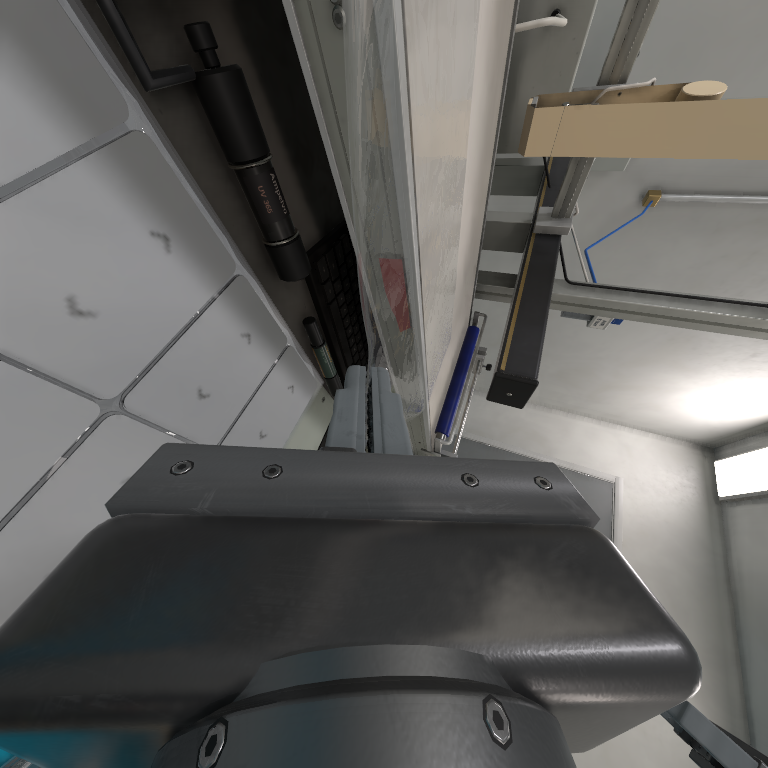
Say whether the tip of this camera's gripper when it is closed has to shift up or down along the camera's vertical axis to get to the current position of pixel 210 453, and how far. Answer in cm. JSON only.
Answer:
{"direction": "down", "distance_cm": 1.9}

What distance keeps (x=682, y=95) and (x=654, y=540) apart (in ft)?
8.830

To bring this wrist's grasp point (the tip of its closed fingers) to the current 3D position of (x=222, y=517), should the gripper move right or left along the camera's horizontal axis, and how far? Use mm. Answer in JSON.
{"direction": "left", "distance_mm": 23}

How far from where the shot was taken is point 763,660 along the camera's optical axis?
1526mm

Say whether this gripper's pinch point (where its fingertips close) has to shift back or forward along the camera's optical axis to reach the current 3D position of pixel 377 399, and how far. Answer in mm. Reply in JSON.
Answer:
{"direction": "back", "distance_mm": 36}

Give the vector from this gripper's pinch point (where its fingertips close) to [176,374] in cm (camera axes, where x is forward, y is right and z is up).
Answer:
(2.7, -13.4, 0.5)

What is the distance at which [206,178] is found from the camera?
0.198 meters

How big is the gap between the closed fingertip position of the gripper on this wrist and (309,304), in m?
0.217

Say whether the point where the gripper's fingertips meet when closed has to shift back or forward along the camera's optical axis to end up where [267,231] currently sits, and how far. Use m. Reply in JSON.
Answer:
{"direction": "forward", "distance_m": 0.071}

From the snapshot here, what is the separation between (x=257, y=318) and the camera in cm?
24.3

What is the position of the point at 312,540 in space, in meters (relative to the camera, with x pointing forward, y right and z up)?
(0.053, -0.014, -0.030)

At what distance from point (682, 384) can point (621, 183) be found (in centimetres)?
144.2

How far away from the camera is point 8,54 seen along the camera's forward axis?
104 millimetres

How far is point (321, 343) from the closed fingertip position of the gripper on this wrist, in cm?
20.9

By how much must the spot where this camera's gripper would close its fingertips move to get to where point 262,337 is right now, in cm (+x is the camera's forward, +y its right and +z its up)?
(9.0, -10.2, 4.1)

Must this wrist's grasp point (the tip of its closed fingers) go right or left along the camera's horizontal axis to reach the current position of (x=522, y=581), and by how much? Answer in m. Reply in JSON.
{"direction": "right", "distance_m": 0.036}

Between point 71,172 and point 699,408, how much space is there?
289.2 cm

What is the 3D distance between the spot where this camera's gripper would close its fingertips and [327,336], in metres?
0.236

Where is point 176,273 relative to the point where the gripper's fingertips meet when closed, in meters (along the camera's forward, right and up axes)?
(0.011, -0.122, 0.069)

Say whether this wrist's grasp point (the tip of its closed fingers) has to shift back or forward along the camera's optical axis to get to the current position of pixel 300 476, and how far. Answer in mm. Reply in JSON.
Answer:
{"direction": "back", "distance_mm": 97}
